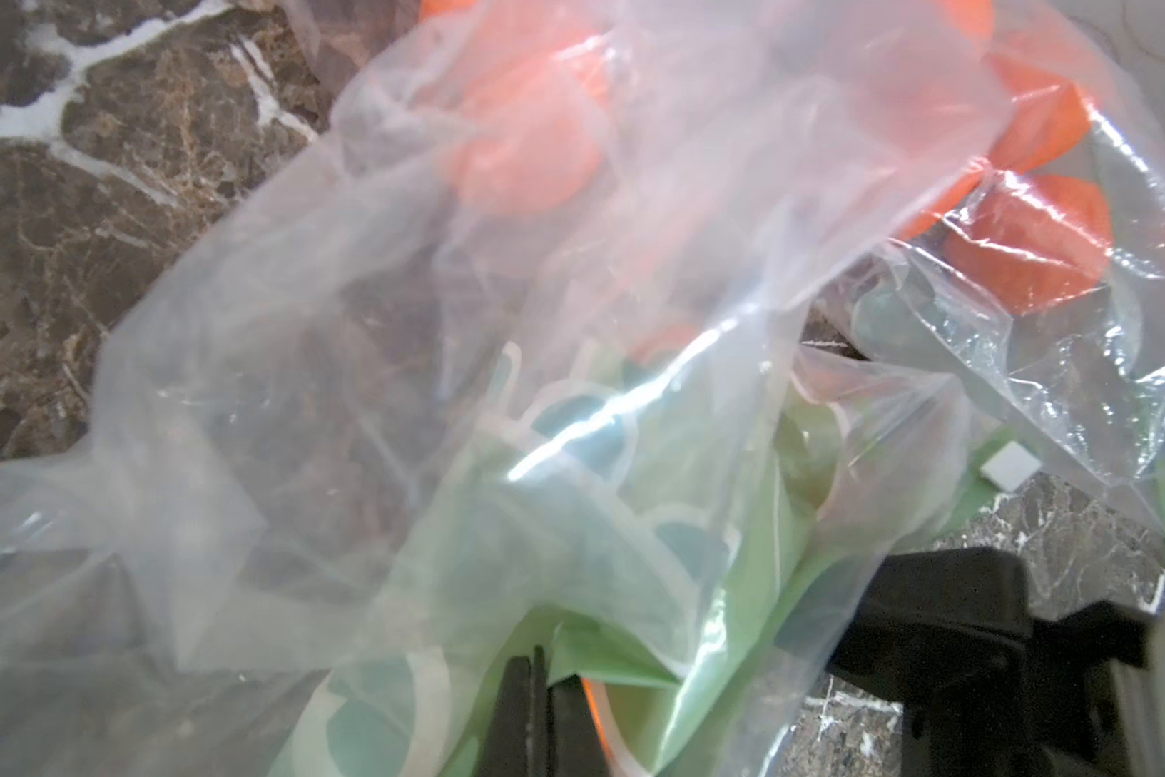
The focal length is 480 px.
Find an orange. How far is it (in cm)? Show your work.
Position in the image: (1026, 244)
Edges: (985, 194), (1096, 282)
Span in the image = sqrt((1096 - 985)^2 + (282 - 194)^2) = 142 px
Physical span: about 5.7 cm
Distance = focal length * physical span / span in the image = 480 * 5.7 / 142 = 19.3 cm
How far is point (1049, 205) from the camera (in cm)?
18.9
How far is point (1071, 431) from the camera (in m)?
0.212
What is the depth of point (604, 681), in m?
0.093
